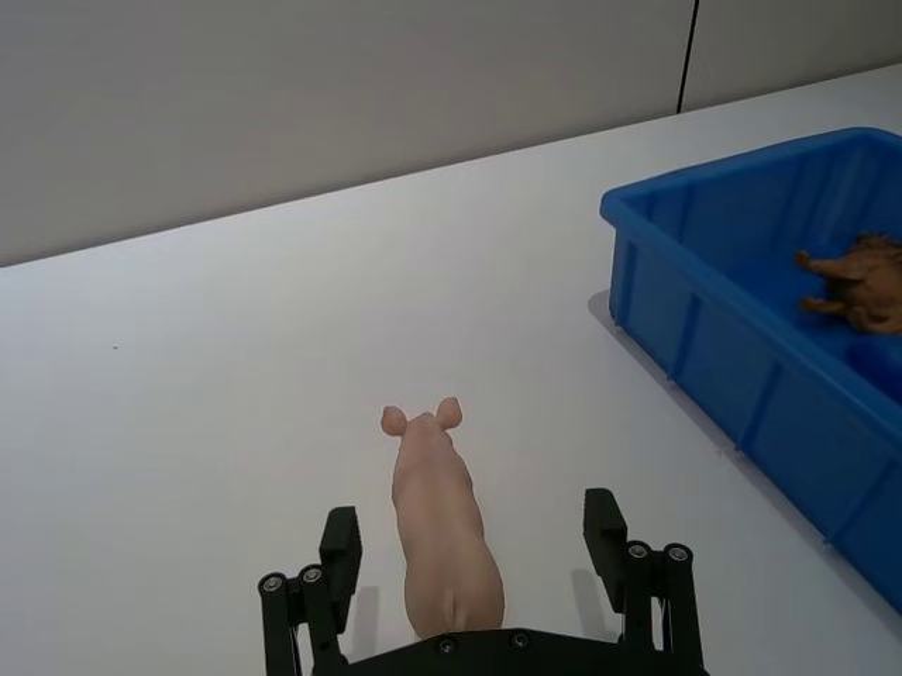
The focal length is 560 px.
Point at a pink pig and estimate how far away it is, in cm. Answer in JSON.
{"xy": [453, 585], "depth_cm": 15.5}
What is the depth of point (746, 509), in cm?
21.9
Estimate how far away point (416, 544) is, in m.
0.167
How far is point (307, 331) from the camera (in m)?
0.318
